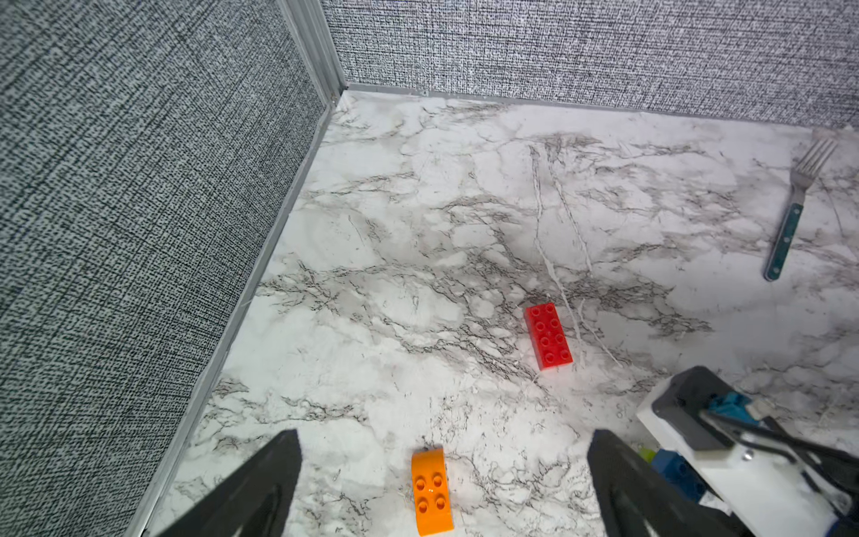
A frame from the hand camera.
| forward distance from fingertips along the tool axis to the orange brick near (434, 515) (inches) | 3.3 |
| TCP vertical move in camera frame for the orange brick near (434, 515) | down |
| the orange brick near (434, 515) left-right offset from the jaws (inches) | left by 0.2 |
